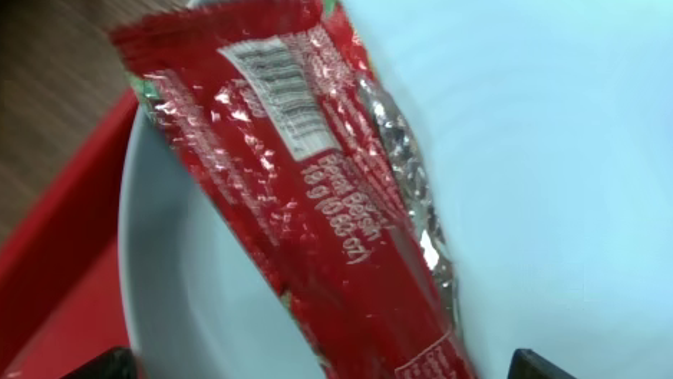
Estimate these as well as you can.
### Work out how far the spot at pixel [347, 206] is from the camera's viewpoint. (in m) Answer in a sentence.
Measured from the camera, the spot at pixel [347, 206] is 0.108 metres away.

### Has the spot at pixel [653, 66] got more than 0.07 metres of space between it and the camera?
Yep.

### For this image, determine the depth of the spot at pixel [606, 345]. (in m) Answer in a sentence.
The camera's distance to the spot at pixel [606, 345] comes out to 0.109 metres.

